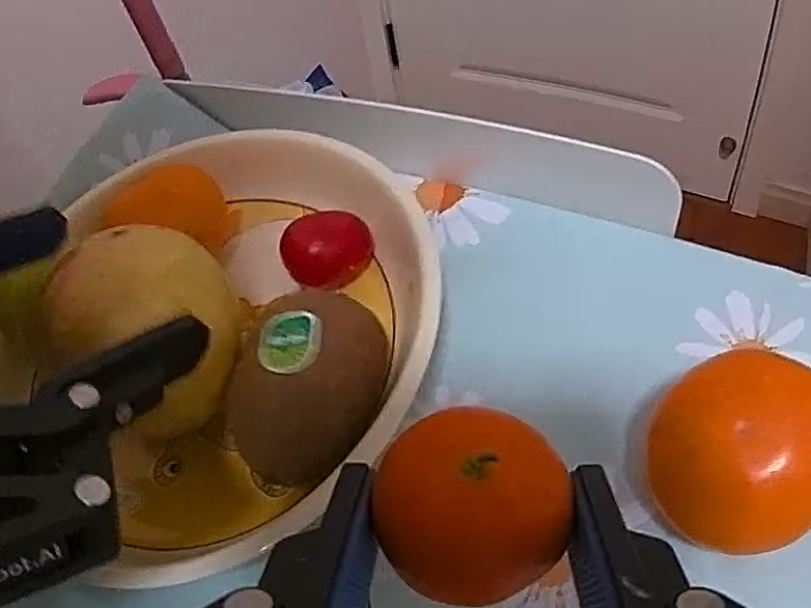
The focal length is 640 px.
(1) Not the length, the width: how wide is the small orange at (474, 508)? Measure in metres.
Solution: 0.034
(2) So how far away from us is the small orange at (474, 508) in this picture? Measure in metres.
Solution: 0.098
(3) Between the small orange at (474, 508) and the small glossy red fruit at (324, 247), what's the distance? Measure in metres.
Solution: 0.155
